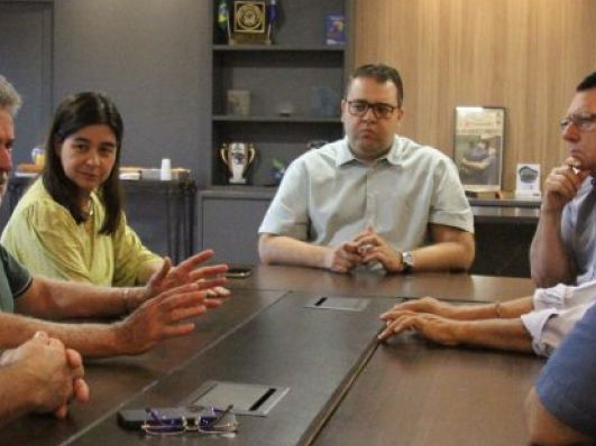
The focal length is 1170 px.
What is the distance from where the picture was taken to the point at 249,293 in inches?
133

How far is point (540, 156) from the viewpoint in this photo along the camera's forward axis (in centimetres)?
768

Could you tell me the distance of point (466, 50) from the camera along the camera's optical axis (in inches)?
304

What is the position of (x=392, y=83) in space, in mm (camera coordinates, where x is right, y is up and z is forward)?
(336, 500, 4233)

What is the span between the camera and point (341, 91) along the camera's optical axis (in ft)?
25.5

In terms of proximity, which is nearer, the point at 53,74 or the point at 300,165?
the point at 300,165

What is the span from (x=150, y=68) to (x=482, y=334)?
574 cm

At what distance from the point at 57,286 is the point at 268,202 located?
445 centimetres

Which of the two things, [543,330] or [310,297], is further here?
[310,297]

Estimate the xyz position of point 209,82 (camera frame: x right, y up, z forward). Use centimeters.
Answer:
(-60, 94, 785)

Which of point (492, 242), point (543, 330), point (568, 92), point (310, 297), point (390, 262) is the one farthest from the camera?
point (568, 92)

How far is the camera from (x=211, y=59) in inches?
306

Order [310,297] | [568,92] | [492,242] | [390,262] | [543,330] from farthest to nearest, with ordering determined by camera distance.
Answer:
1. [568,92]
2. [492,242]
3. [390,262]
4. [310,297]
5. [543,330]

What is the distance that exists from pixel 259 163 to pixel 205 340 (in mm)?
5491

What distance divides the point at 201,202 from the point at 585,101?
426 centimetres

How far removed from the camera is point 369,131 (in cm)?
429

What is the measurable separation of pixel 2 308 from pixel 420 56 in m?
5.34

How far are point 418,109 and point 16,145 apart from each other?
2784 mm

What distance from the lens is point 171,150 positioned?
26.4 feet

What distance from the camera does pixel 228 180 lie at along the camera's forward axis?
7989 mm

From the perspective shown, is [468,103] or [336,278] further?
[468,103]

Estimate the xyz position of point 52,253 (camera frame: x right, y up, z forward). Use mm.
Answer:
(-706, -88, 3324)

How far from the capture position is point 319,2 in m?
7.85
